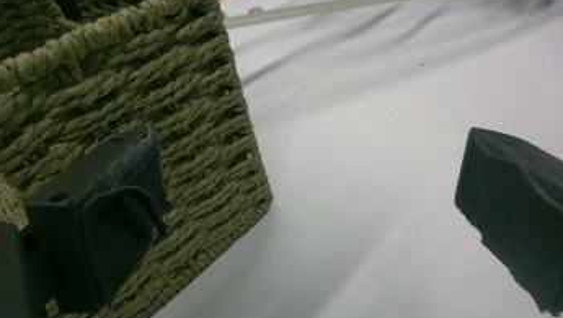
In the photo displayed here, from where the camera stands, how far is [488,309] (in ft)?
0.463

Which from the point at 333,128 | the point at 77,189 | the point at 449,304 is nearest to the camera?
the point at 77,189

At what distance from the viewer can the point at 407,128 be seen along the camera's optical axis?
23.1 centimetres

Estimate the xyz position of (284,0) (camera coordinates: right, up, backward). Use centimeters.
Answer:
(0.4, 20.3, -45.5)

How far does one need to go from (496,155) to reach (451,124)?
161 mm

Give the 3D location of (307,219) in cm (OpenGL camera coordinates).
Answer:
(1.4, -3.2, -19.0)

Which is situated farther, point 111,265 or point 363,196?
point 363,196

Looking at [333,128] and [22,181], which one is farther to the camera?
[333,128]

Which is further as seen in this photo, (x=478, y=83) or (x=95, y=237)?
(x=478, y=83)

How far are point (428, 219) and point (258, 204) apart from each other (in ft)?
0.286

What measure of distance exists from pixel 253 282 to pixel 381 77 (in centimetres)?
19.3

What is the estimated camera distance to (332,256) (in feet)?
0.560

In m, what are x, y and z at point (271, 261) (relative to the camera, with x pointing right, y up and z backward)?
(-0.005, -0.051, -0.174)

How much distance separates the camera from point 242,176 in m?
0.172

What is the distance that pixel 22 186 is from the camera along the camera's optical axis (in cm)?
10.4

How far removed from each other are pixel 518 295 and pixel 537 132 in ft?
0.372

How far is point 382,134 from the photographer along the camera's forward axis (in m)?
0.231

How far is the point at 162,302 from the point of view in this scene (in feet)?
0.531

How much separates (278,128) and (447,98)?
0.122m

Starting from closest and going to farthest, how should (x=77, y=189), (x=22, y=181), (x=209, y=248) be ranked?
(x=77, y=189)
(x=22, y=181)
(x=209, y=248)

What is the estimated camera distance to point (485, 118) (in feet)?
0.741

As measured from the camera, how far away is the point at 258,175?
17.9cm
